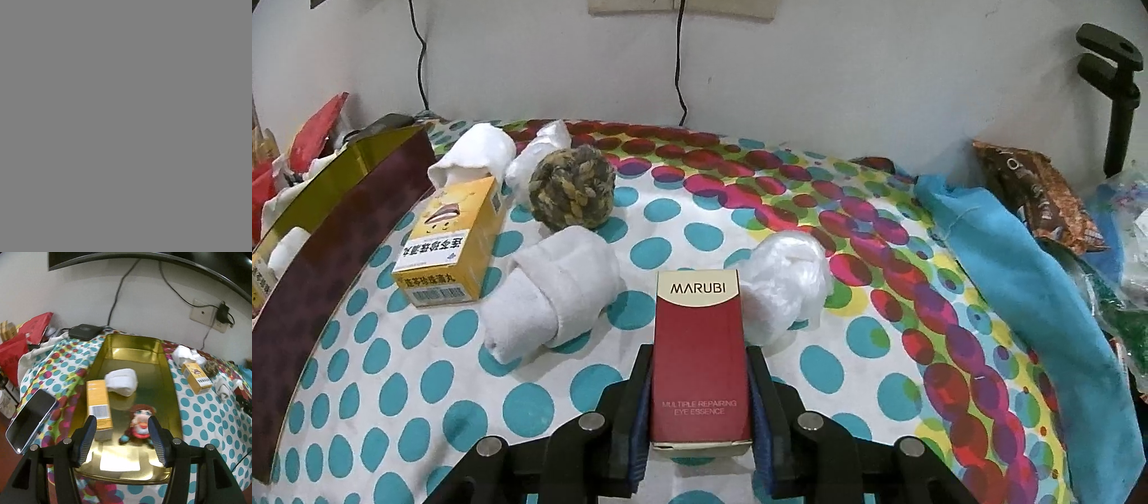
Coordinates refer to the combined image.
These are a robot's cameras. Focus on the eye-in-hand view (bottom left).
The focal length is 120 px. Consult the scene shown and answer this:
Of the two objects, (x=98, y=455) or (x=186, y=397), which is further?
(x=186, y=397)

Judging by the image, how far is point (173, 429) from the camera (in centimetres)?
17.3

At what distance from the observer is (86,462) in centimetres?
14.4

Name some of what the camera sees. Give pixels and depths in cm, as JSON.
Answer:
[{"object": "white rolled cloth", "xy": [121, 381], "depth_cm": 21.1}, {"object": "red-haired doll", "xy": [140, 423], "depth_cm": 15.5}, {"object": "yellow box", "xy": [98, 402], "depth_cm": 16.4}, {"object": "gold tray", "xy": [174, 395], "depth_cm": 19.4}, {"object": "phone", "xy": [30, 419], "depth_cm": 17.1}]

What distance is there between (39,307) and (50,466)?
2.216ft

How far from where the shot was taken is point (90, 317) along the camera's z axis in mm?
446

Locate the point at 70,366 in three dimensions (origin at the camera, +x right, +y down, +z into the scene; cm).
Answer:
(-15.3, -3.3, 30.1)

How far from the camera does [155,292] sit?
331mm

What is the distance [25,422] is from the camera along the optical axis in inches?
6.49

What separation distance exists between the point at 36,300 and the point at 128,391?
650mm

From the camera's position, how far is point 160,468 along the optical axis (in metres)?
0.144

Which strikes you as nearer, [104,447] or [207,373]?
[104,447]

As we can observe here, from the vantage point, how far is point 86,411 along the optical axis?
0.196 metres

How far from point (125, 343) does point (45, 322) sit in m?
0.387

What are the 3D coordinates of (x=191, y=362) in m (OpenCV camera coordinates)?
(0.187, -0.047, 0.303)

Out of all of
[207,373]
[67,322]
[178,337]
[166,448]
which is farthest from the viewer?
[67,322]

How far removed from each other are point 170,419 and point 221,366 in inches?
14.66

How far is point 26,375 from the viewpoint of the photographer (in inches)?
11.63
